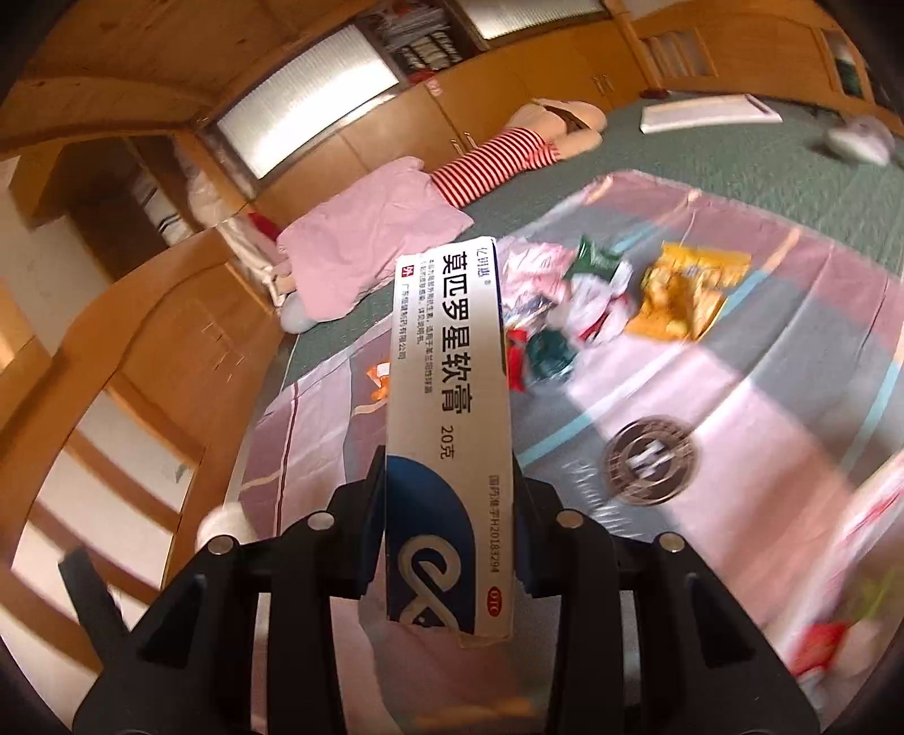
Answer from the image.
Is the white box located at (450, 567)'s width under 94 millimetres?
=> yes
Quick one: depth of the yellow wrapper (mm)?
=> Somewhere near 270 millimetres.
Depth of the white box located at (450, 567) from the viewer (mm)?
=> Close to 92 millimetres.
